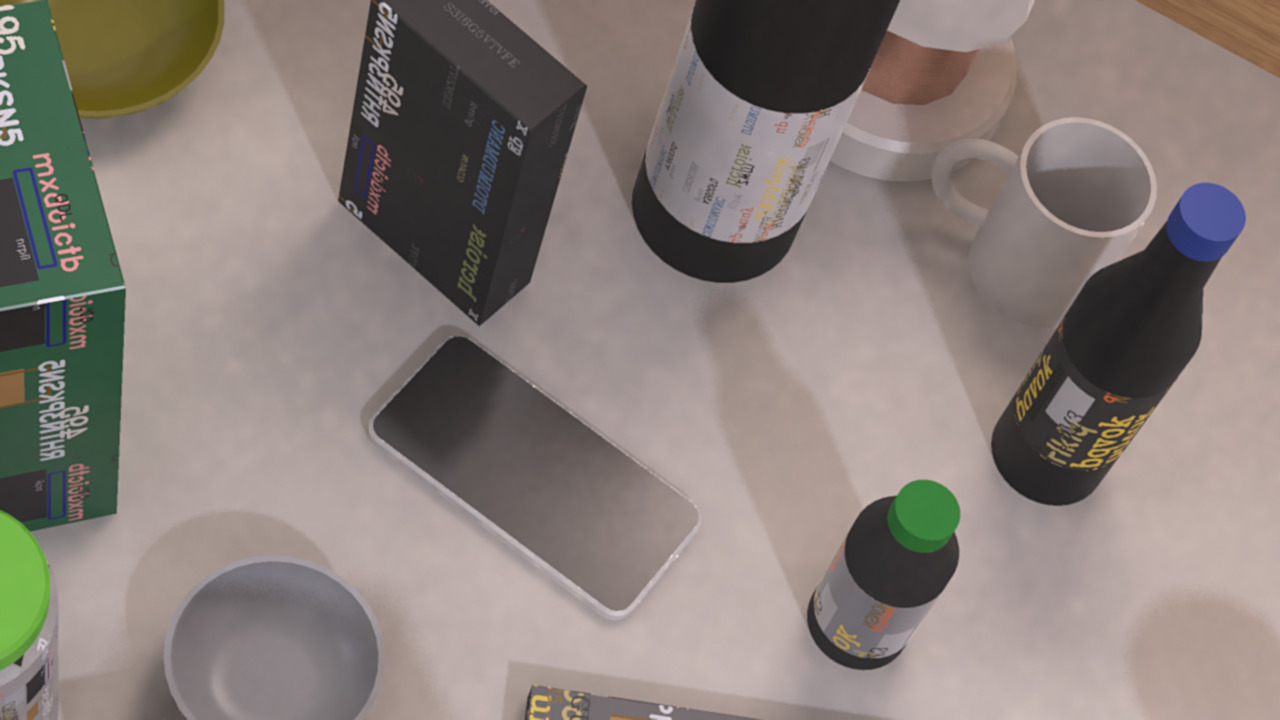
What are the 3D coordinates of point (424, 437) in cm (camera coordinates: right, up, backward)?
(-10.4, -3.7, -131.4)

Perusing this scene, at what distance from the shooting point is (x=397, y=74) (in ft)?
4.12

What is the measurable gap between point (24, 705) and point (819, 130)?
45.0cm

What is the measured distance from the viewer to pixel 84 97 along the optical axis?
4.515ft

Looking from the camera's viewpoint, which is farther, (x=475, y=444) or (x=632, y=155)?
(x=632, y=155)

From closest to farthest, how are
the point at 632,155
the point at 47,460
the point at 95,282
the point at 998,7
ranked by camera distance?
1. the point at 95,282
2. the point at 47,460
3. the point at 998,7
4. the point at 632,155

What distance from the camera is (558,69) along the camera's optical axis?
1226 mm

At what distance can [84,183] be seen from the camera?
111.3 cm

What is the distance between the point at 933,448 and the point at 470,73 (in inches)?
12.68

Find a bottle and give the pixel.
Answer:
(1115, 355)

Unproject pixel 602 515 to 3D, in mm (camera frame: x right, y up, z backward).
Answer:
(-18, -75, -1311)

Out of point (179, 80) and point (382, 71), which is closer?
point (382, 71)

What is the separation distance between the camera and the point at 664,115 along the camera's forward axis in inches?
52.49

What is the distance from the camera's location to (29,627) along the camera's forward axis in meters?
1.09

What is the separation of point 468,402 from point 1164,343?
334 millimetres

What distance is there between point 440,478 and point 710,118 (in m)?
0.21

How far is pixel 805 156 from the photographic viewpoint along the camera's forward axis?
1.30m

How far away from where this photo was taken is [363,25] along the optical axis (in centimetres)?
143.4
